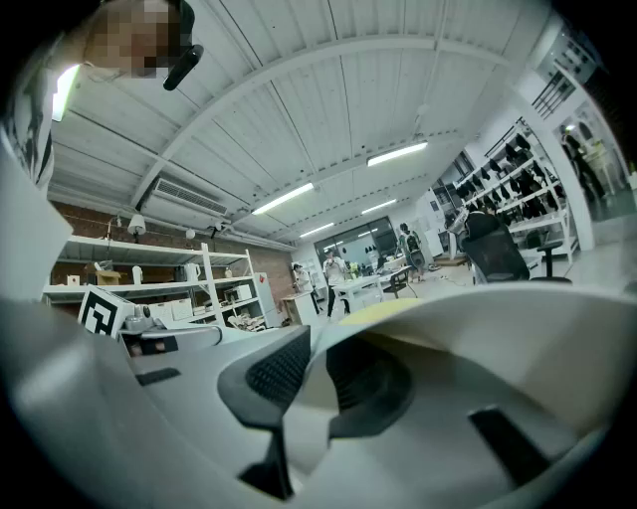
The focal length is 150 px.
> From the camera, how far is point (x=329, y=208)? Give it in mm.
4460 mm.
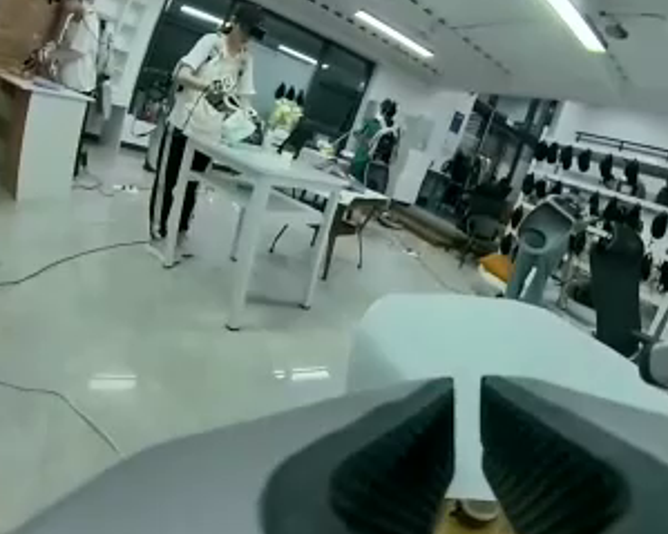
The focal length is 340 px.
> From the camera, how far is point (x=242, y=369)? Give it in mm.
1491 mm.
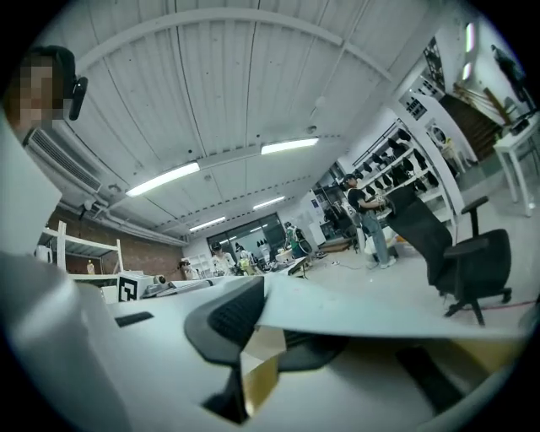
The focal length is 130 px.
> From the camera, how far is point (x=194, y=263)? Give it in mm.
4069 mm.
